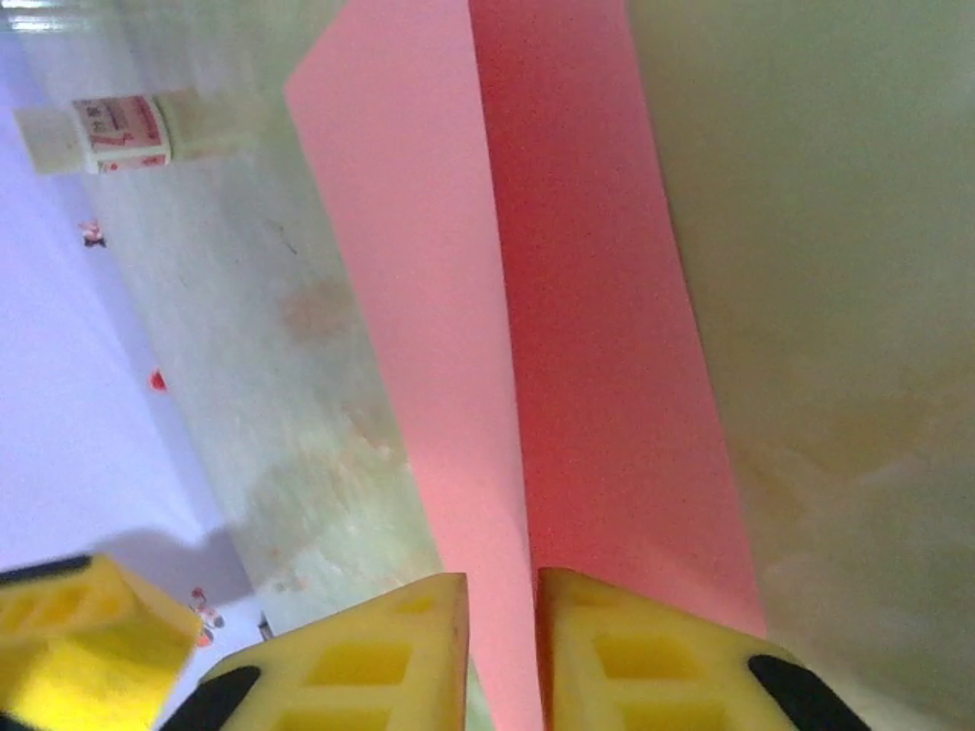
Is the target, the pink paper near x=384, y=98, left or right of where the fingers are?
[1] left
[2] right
[1] left

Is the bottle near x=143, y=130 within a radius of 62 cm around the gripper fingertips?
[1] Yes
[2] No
[1] Yes

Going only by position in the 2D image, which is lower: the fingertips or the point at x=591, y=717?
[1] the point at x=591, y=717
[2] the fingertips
[1] the point at x=591, y=717

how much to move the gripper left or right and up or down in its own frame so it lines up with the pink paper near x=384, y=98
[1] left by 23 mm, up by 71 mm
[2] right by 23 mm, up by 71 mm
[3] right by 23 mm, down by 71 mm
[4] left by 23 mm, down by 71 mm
[1] left by 23 mm, up by 71 mm

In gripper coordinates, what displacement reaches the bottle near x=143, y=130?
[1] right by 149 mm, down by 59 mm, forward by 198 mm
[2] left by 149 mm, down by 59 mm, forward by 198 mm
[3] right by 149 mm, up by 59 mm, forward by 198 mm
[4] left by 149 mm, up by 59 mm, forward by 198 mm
[4] left by 149 mm, up by 59 mm, forward by 198 mm

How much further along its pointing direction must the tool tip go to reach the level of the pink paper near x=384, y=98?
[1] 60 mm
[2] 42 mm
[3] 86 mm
[1] 60 mm

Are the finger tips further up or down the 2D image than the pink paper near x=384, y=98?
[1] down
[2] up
[1] down

